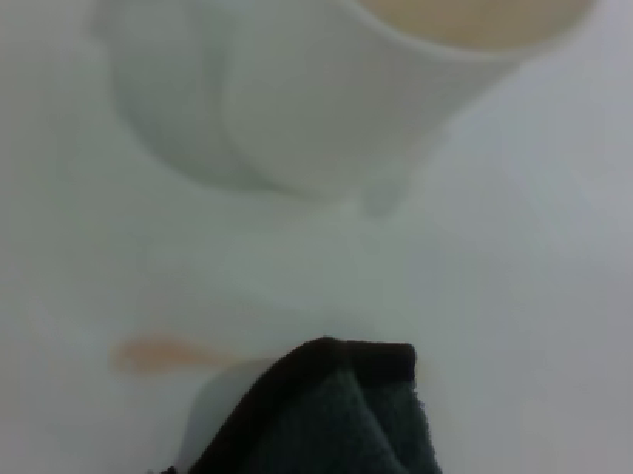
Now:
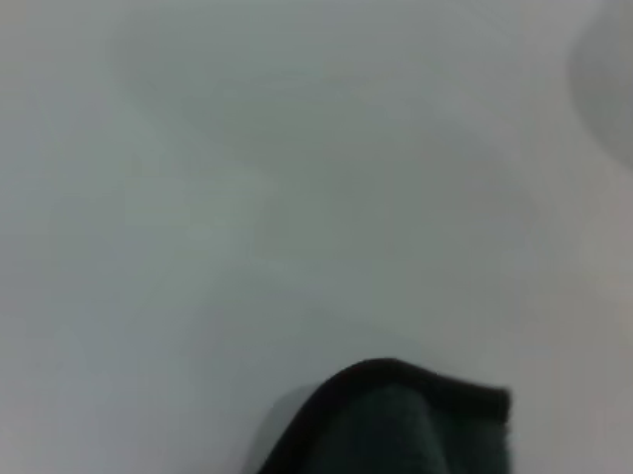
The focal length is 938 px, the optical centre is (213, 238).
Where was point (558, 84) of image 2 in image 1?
[103, 84]
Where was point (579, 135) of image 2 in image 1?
[134, 146]
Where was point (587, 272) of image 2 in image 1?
[156, 319]
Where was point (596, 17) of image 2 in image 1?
out of view
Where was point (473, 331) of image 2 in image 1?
[26, 432]
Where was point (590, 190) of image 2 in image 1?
[152, 214]
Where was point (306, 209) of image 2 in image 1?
out of view
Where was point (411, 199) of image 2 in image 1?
out of view
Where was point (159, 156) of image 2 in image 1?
out of view
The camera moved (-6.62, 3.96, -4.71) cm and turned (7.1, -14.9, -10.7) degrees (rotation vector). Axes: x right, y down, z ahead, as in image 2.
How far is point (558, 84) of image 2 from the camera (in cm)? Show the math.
Same point in image 1: (103, 84)
Lens distortion: small
Without the rotation = (103, 84) rotated by (-7.1, 14.9, 10.7) degrees = (367, 206)
Disparity in x = 367 - 558 = -191 px
Pixels from centre = 367 - 213 = 154 px
Depth = (focal length * move right - pixels from centre * move ahead) / disparity = (938 * (-6.62) - 154 * (-4.71)) / (-191) = (-6209.56 - (-725.34)) / (-191) = -5484.22 / (-191) = 28.7 cm
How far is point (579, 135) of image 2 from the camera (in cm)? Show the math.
Same point in image 1: (134, 146)
Lens distortion: small
Without the rotation = (134, 146) rotated by (-7.1, 14.9, 10.7) degrees = (386, 272)
Disparity in x = 386 - 579 = -193 px
Pixels from centre = 386 - 213 = 173 px
Depth = (focal length * move right - pixels from centre * move ahead) / disparity = (938 * (-6.62) - 173 * (-4.71)) / (-193) = (-6209.56 - (-814.83)) / (-193) = -5394.73 / (-193) = 28.0 cm
